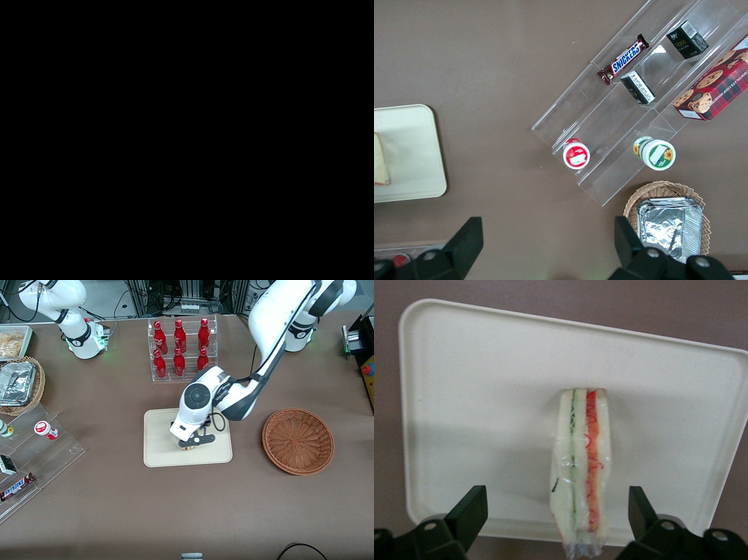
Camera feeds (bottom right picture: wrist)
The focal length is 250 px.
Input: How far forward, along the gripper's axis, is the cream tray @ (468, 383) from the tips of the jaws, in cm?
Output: 11.2 centimetres
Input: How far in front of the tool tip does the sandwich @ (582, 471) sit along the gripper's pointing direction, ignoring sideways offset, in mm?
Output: 43 millimetres
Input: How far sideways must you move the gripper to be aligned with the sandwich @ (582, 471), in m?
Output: right: 0.015 metres
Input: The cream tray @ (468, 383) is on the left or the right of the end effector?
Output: left
